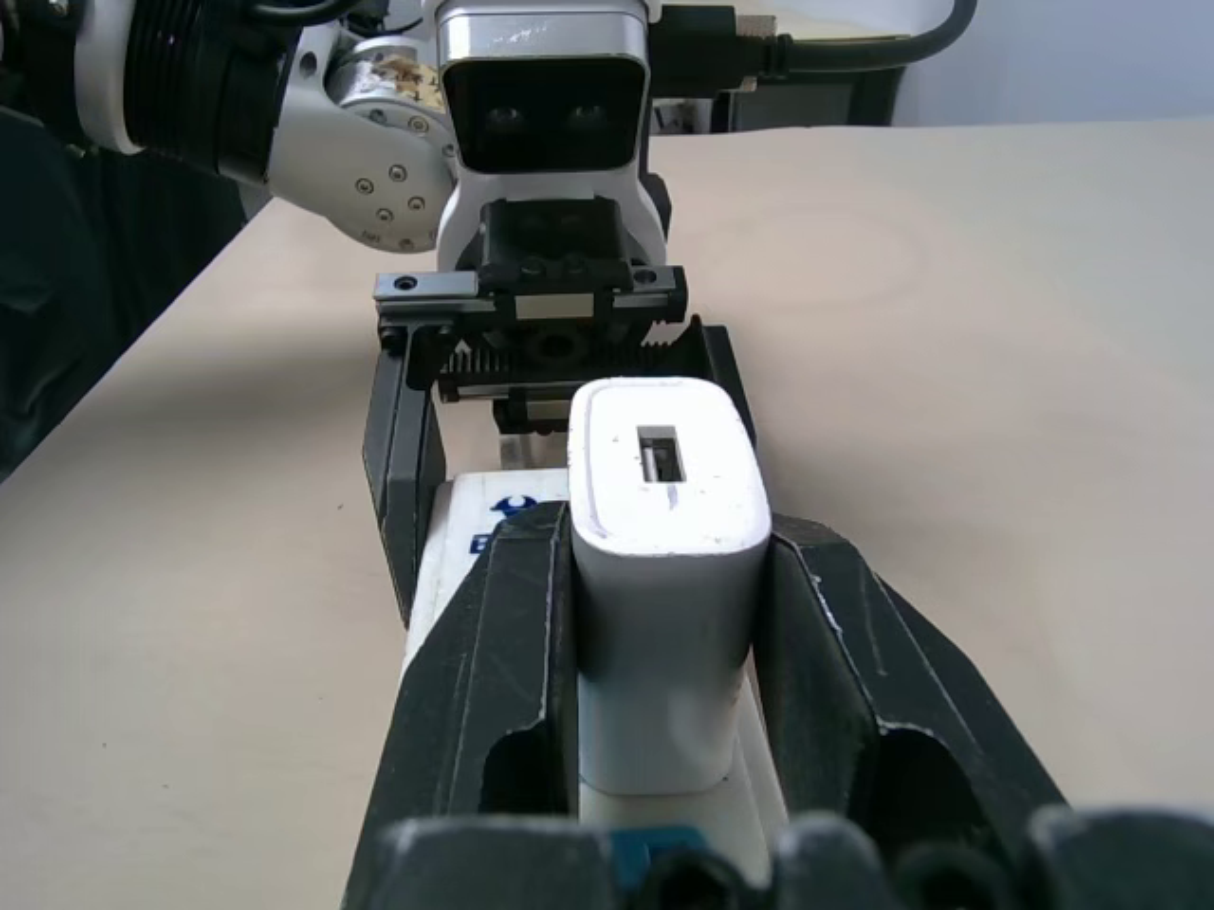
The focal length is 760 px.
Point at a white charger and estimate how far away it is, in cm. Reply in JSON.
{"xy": [668, 569], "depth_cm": 8.0}
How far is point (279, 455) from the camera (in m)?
0.243
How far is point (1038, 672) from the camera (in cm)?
17.1
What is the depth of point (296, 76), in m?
0.223
